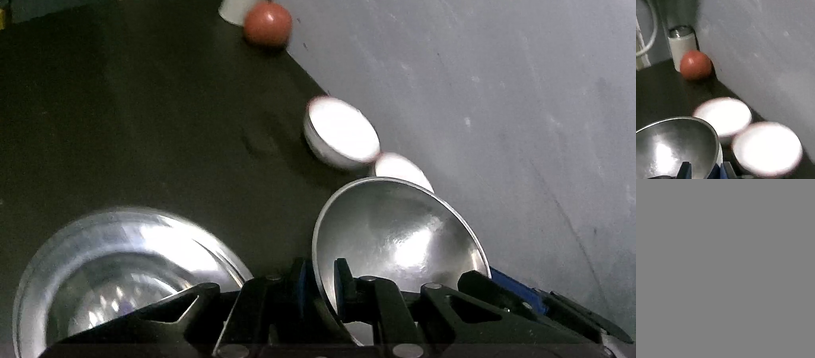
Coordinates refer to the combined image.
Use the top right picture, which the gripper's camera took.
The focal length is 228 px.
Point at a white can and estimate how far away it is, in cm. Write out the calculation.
Pixel: (682, 44)
Opposite edges: (670, 50), (696, 44)
Apparent size = sqrt((696 - 670)^2 + (50 - 44)^2) = 27 px
Real size ≈ 6.8 cm
Distance from the camera = focal length * real size / apparent size = 228 * 6.8 / 27 = 57.4 cm
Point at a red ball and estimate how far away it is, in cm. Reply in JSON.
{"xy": [695, 65], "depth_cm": 49.2}
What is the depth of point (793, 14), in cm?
22.9
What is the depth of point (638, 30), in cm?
81.9
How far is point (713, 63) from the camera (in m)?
0.518
